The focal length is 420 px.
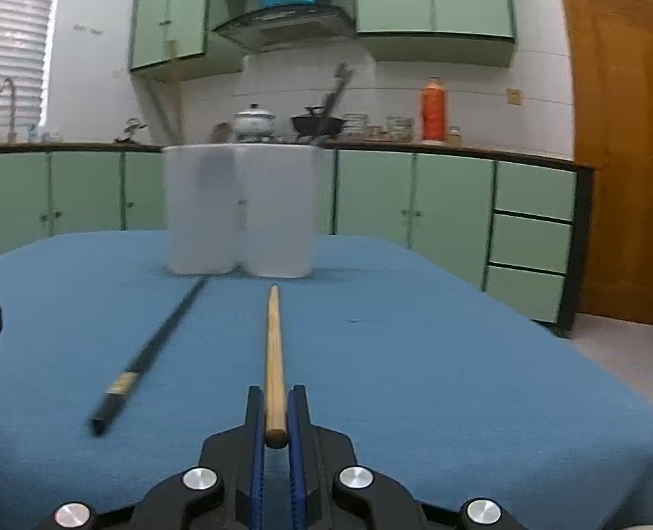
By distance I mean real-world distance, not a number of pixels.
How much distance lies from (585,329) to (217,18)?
2756 millimetres

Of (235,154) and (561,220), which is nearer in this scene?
(235,154)

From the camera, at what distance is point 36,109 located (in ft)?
5.691

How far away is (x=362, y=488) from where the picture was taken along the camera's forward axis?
0.242 ft

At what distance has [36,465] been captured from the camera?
0.102m

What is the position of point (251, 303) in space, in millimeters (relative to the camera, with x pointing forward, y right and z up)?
(301, -55, -28)

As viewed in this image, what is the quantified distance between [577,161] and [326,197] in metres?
1.465

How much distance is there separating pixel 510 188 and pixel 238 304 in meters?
1.670

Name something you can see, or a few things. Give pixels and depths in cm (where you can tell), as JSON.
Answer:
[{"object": "wooden chopstick", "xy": [273, 352]}, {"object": "black chopstick", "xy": [152, 349], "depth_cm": 19.8}, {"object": "blue tablecloth", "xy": [443, 372], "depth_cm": 20.3}]

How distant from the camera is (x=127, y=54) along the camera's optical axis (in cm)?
230.4

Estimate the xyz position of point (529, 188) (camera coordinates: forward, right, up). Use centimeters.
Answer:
(163.8, 89.2, 34.0)

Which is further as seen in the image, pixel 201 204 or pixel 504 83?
pixel 504 83

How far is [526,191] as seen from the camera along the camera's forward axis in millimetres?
1647

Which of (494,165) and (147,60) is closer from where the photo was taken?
(494,165)

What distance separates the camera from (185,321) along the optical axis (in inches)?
9.94

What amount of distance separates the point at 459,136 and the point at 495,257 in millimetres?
612

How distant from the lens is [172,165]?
36.0cm

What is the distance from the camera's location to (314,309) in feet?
0.977
